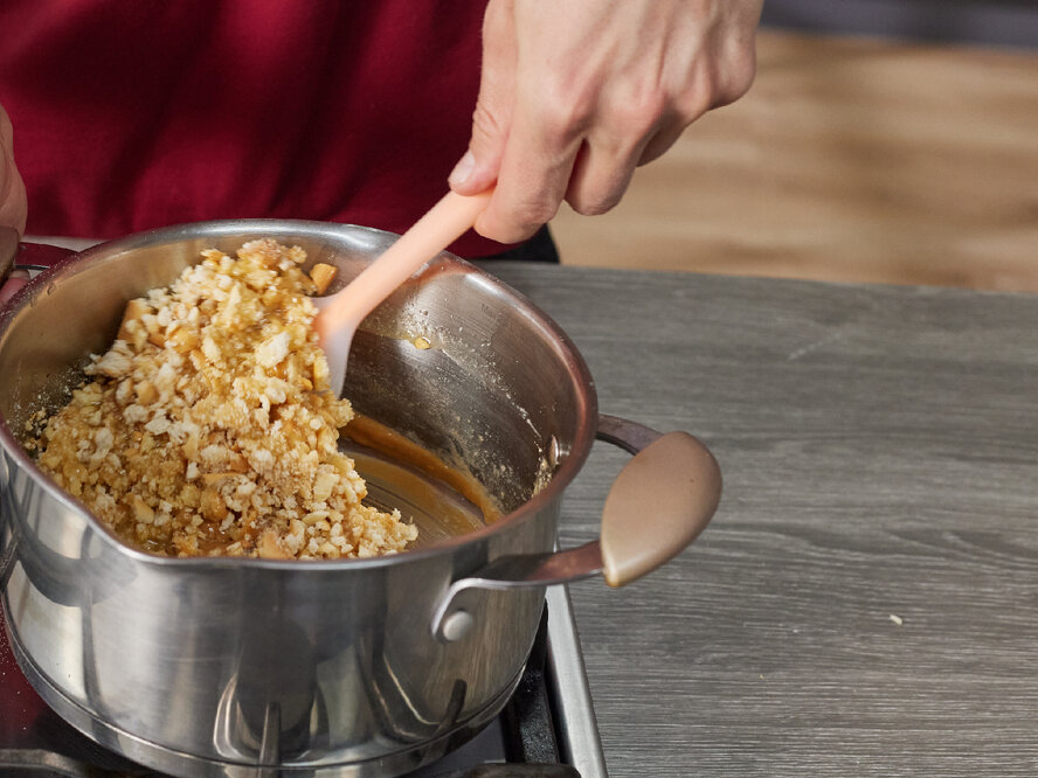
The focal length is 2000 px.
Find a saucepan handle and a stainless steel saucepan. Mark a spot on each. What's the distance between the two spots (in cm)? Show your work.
Saucepan handle: pixel (627, 521), depth ~ 62.0 cm
Stainless steel saucepan: pixel (318, 618), depth ~ 61.2 cm
Gap in the image plane ~ 10.0 cm
Depth gap = 62.0 - 61.2 = 0.8 cm
Straight-line distance = sqrt(gap in the image plane**2 + depth gap**2) = sqrt(10.0**2 + 0.8**2) = 10.0 cm
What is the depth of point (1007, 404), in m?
0.927
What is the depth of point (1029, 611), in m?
0.813
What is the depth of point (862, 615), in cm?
80.3
